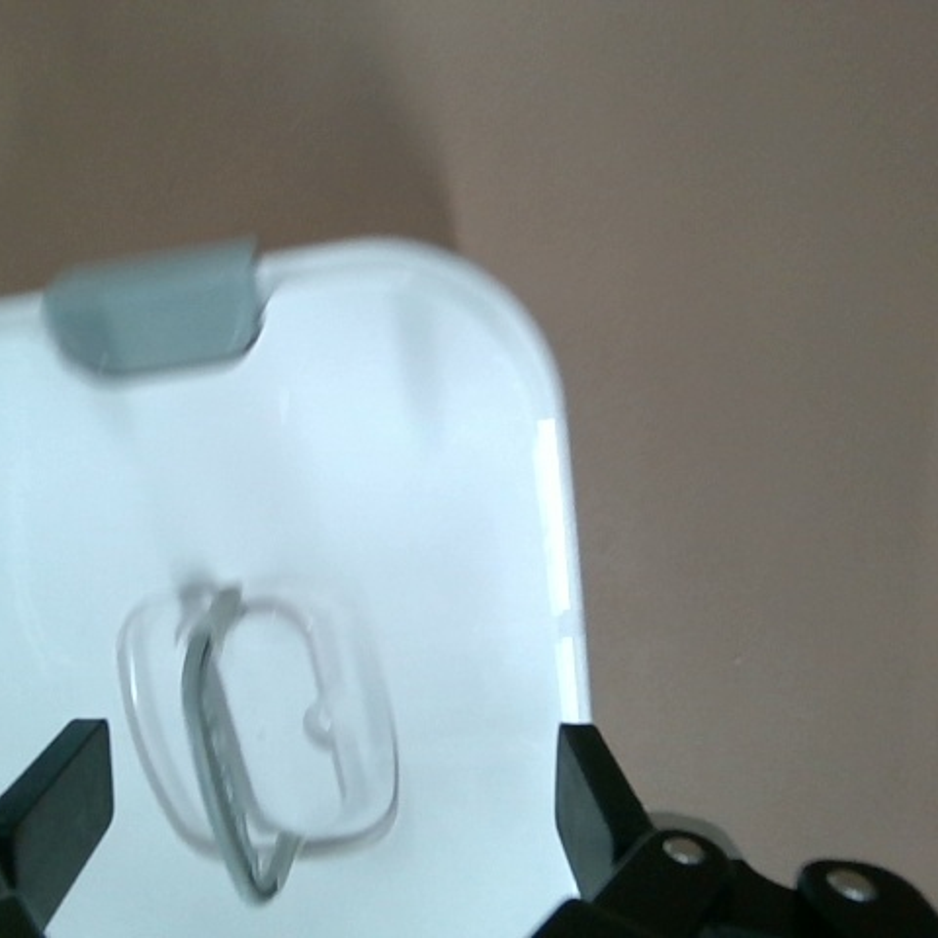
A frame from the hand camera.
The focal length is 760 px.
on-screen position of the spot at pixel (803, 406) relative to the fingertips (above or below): Above
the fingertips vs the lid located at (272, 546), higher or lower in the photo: Lower
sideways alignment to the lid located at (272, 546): Left 0.026 meters
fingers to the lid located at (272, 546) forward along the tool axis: 0.093 meters
